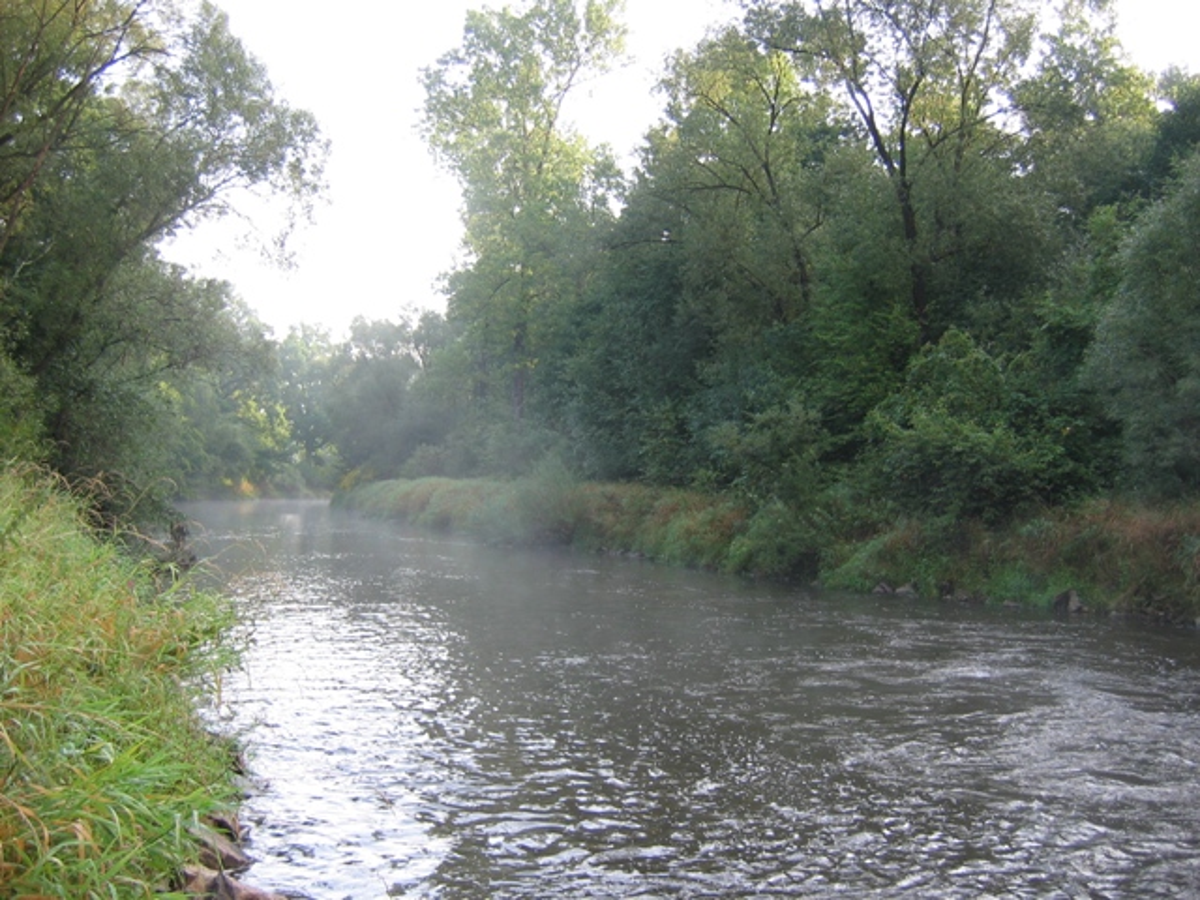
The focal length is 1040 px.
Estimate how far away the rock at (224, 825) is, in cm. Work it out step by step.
Edge pixels: (206, 815), (247, 841)
Actual size ≈ 34.4 cm
Size in pixels = √((247 − 206)² + (841 − 815)²) = 49 px
Distance from the camera = focal length × actual size / size in pixels = 1040 × 34.4 / 49 = 730.1 cm
